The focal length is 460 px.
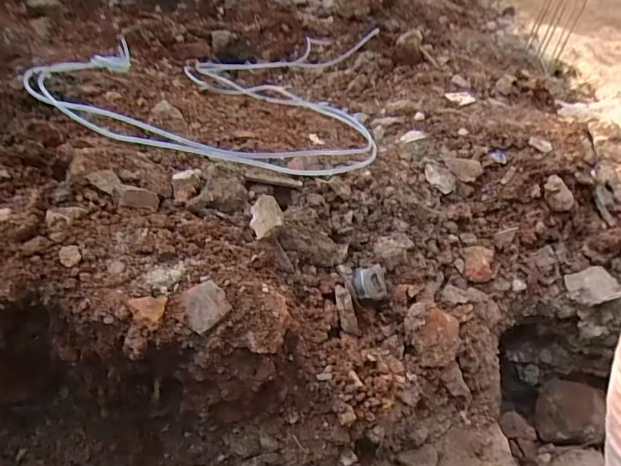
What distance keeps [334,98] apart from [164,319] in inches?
38.81

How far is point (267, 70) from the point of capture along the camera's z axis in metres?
1.740

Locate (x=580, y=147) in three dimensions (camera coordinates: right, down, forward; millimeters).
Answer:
(621, -198, 1062)

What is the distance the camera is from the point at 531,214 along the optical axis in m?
0.983

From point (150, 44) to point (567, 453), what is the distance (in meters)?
1.760

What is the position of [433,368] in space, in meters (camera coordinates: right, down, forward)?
(0.202, 0.221, 0.755)

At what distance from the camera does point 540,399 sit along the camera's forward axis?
1.040m

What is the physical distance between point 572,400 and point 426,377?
0.477 metres

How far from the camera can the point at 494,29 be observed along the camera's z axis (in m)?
2.532

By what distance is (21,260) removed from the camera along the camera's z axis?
56.6 centimetres

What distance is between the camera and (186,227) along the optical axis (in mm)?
683

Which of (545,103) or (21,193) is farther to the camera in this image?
(545,103)

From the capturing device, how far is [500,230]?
97.4 centimetres

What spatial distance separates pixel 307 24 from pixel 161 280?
2.169m

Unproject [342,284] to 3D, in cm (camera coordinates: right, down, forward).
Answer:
(5.4, 8.8, 78.6)

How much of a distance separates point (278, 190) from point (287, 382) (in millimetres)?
339

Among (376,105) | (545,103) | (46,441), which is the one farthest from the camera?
(545,103)

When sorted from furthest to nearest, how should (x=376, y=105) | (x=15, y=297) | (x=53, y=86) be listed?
(x=376, y=105), (x=53, y=86), (x=15, y=297)

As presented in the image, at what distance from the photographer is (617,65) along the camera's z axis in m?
2.146

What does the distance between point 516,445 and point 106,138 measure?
102.6 cm

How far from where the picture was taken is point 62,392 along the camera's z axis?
65.0 centimetres

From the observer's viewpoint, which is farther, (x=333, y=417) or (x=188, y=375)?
(x=333, y=417)

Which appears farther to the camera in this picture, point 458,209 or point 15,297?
point 458,209
